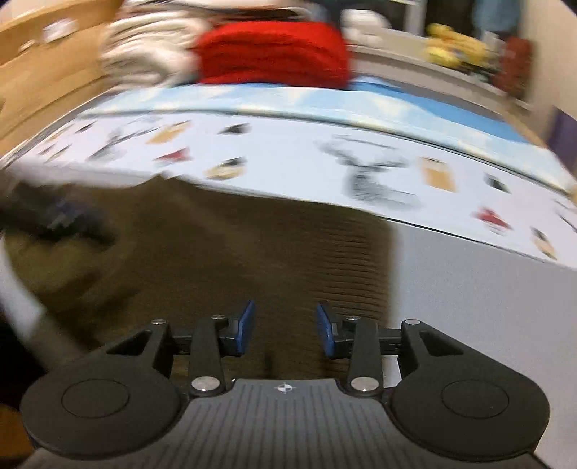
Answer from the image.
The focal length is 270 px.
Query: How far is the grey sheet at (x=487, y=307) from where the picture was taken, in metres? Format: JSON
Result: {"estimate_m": 0.260}
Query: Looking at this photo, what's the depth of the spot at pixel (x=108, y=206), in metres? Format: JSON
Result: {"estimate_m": 0.341}
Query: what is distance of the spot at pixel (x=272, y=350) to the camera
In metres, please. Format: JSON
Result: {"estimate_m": 0.213}
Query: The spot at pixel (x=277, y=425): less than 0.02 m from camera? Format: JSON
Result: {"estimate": false}
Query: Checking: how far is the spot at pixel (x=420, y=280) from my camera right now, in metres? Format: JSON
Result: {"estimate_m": 0.293}
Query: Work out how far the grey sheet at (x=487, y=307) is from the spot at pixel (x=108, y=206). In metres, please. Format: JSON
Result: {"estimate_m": 0.541}
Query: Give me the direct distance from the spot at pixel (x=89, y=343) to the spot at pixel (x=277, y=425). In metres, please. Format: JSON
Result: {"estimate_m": 0.275}
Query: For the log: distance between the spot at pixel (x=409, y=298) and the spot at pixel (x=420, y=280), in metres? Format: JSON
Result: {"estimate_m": 0.033}
